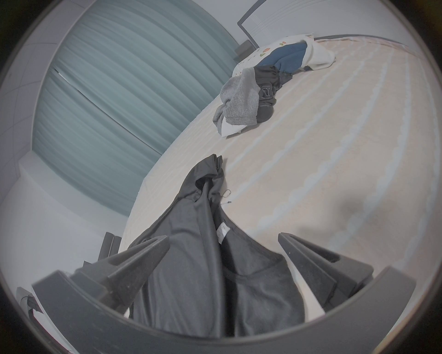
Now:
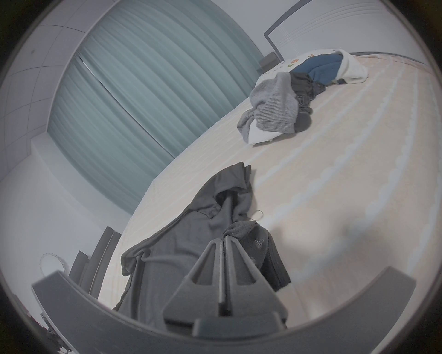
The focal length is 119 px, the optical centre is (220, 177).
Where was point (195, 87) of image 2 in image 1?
[173, 82]
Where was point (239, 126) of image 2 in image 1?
[214, 121]
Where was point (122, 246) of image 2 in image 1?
[125, 245]
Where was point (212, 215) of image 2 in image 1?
[196, 199]
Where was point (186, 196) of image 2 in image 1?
[176, 188]
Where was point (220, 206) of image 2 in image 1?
[201, 190]
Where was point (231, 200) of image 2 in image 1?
[208, 184]
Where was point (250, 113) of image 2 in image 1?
[222, 108]
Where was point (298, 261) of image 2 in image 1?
[254, 221]
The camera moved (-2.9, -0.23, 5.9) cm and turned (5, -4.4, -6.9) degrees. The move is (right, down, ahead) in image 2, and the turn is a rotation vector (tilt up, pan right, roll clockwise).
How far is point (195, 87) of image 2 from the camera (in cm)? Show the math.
Match in image 1: (173, 82)
Lens distortion: too large to triangulate
Depth by eye ≈ 112.8 cm
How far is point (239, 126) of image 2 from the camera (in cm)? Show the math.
Match in image 1: (214, 121)
Lens distortion: small
Without the rotation = (214, 121) rotated by (-5, 4.4, 6.9) degrees = (229, 133)
Shift in x = 229 − 239 = -10 px
Pixels from centre = 229 − 220 = 9 px
Depth = (focal length × move right − pixels from centre × move ahead) / shift = (119 × (-2.9) − 9 × 5.9) / (-10) = (-345.1 − 53.1) / (-10) = -398.2 / (-10) = 39.8 cm
